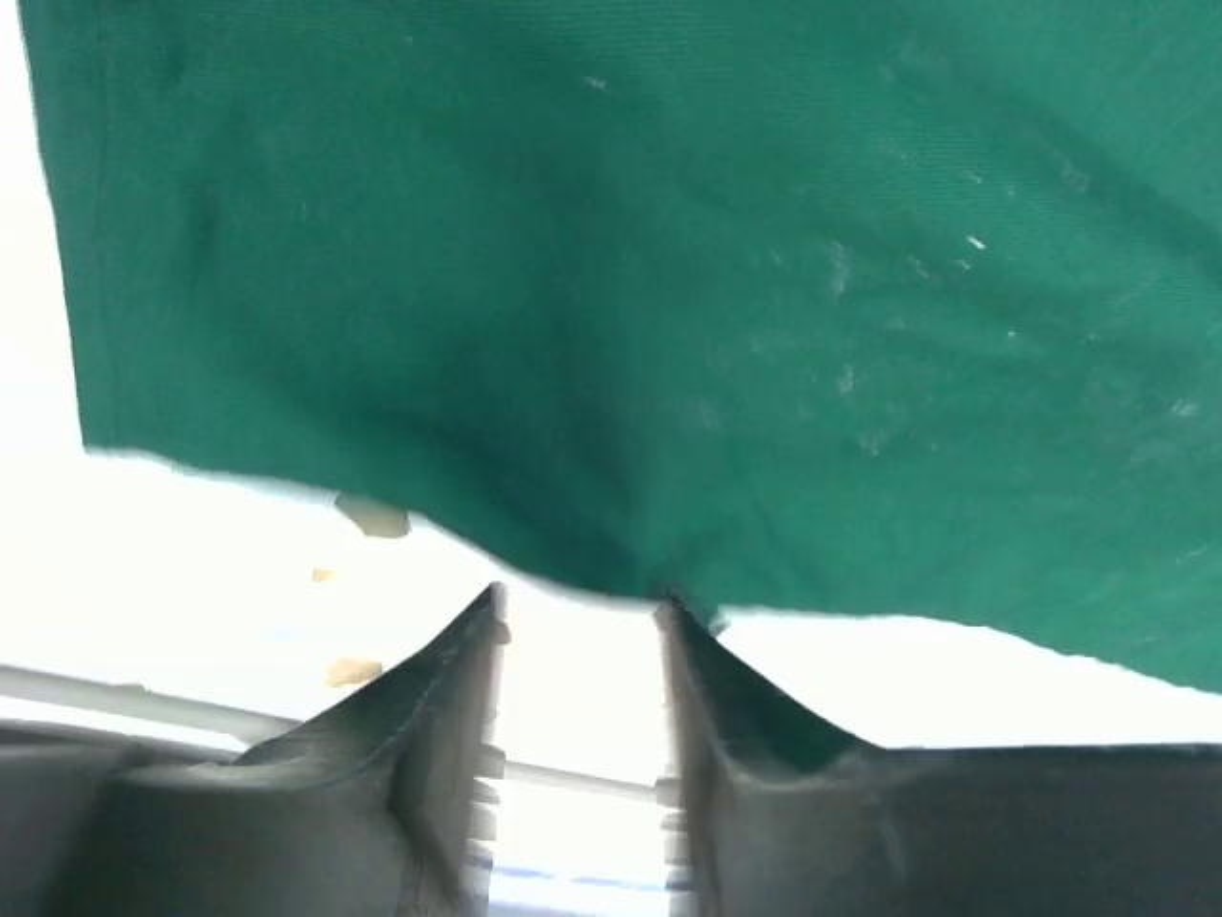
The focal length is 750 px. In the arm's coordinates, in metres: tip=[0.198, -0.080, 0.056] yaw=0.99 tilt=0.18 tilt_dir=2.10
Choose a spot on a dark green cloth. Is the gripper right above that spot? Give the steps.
Dark green cloth: at (791, 304)
Spot straight below the gripper: (574, 460)
Error right in the picture: about 0.048 m
Error up in the picture: about 0.038 m
Picture right, in the arm's axes = (cos(yaw), sin(yaw)) = (cos(0.99), sin(0.99)) = (0.549, 0.836)
Picture up, in the arm's axes = (-sin(yaw), cos(yaw)) = (-0.836, 0.549)
Move = error right * picture right + error up * picture up = 0.048 * (0.549, 0.836) + 0.038 * (-0.836, 0.549) = (-0.005, 0.061) m
Goal = tip + move = (0.198, -0.080) + (-0.005, 0.061) = (0.193, -0.019) m
Length of the move = sqrt((-0.005)^2 + 0.061^2) = 0.061 m
Lined up (within 0.02 m)? 0.061 >= 0.02, so no
